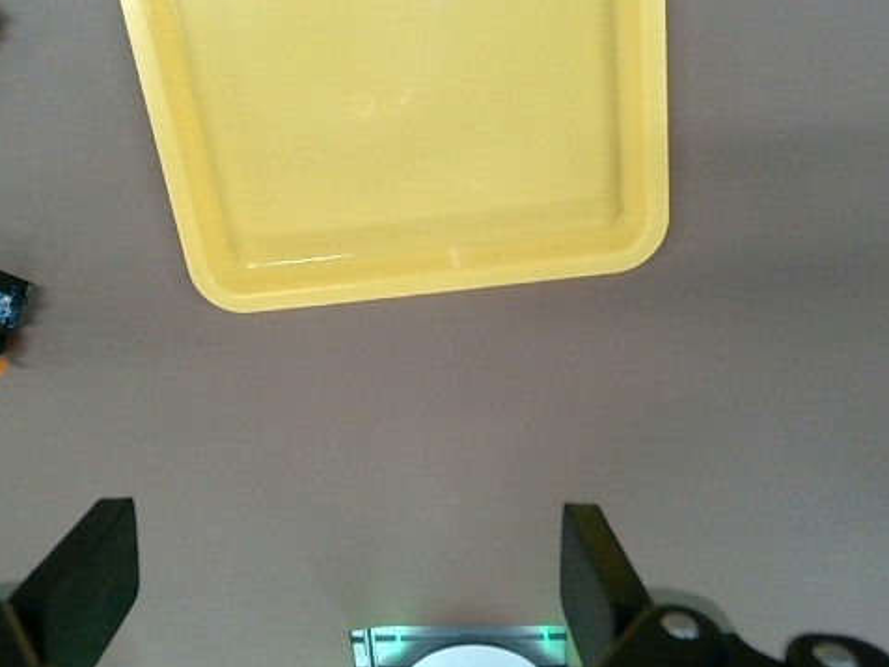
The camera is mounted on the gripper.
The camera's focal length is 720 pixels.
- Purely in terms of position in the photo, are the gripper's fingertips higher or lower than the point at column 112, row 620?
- Higher
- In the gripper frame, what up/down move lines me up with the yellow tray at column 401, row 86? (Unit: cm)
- Up by 13.6 cm
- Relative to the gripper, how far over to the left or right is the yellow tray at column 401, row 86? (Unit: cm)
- Right by 1.1 cm
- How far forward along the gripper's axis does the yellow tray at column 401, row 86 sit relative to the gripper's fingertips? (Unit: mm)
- Approx. 340 mm
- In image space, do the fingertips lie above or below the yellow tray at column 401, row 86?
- Below
